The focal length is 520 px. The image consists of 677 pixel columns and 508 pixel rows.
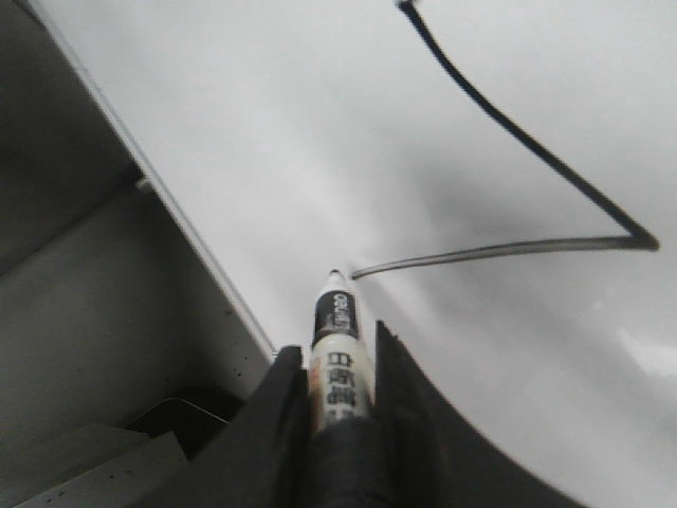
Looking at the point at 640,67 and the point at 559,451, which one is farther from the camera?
the point at 559,451

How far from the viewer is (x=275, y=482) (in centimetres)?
6.6

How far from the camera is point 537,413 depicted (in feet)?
0.576

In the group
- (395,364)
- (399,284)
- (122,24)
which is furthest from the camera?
(122,24)

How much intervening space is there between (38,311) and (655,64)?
124.9 centimetres

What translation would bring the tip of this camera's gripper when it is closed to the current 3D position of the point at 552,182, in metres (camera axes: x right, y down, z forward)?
(0.055, -0.048, 0.024)

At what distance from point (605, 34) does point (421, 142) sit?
64 mm

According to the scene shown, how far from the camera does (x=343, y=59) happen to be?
7.21 inches

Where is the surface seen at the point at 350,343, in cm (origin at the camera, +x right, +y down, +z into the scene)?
(0.3, 2.2, 11.2)

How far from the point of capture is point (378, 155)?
188 millimetres

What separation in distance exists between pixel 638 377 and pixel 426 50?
109mm

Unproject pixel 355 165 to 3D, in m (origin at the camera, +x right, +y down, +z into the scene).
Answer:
(0.008, -0.029, 0.200)

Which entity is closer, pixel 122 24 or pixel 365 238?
pixel 365 238

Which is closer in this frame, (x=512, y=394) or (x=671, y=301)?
(x=671, y=301)

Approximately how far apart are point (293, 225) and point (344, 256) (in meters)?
0.037

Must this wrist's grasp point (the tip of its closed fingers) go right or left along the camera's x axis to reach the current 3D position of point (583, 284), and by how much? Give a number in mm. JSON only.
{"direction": "right", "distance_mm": 65}

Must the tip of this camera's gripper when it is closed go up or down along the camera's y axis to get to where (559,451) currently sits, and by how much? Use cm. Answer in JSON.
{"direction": "down", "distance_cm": 3.8}

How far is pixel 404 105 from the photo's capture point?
169 millimetres

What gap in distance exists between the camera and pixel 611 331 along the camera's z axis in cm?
14.4

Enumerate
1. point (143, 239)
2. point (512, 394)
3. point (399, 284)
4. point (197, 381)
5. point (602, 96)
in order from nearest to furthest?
point (602, 96), point (512, 394), point (399, 284), point (197, 381), point (143, 239)

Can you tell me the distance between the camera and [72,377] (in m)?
1.079

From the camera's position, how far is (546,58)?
128 mm

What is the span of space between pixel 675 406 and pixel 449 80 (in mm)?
107

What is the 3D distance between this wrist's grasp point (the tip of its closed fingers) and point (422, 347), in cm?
10.0

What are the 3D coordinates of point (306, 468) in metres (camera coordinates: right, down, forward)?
(-0.004, 0.030, 0.069)

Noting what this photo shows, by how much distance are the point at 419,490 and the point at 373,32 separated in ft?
0.462

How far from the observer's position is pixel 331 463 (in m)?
0.072
